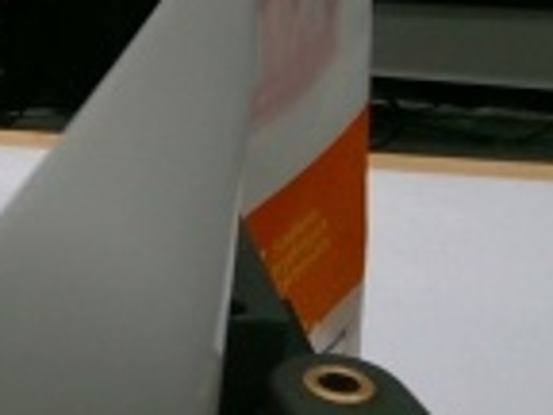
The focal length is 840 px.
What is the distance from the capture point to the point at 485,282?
1.253 ft

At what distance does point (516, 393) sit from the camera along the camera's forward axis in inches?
12.73

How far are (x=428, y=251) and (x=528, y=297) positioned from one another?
0.047m

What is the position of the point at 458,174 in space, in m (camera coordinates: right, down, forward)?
(0.091, -0.017, 0.467)

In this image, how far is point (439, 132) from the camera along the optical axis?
2082mm

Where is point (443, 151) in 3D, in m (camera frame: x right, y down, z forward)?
(0.355, -0.124, 1.998)

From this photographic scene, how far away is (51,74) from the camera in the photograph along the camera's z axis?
2.034m

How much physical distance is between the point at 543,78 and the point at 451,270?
137.9 centimetres

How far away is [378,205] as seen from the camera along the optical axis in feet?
1.426

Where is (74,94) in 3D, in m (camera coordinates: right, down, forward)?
(-0.480, -0.273, 1.956)

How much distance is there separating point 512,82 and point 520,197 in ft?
4.266

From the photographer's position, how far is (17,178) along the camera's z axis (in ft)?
1.467

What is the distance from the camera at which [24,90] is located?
207.2cm

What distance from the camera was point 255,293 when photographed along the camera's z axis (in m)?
0.089

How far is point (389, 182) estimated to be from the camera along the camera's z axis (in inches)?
17.96
